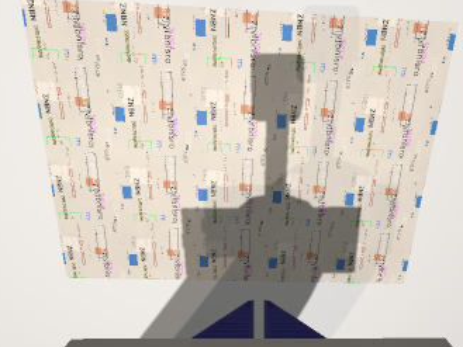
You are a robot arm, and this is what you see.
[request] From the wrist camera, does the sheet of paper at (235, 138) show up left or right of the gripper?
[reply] Measured against the claw, the sheet of paper lies left.
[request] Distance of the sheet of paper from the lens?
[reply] Along the camera's viewing axis, the sheet of paper is 22.2 cm out.
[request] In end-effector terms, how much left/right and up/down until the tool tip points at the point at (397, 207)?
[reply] Getting the TCP in line with the point at (397, 207) takes 11.5 cm to the right and 2.2 cm up.
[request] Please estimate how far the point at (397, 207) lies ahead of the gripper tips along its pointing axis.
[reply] The approach-axis offset between the TCP and the point at (397, 207) is 10.0 cm.
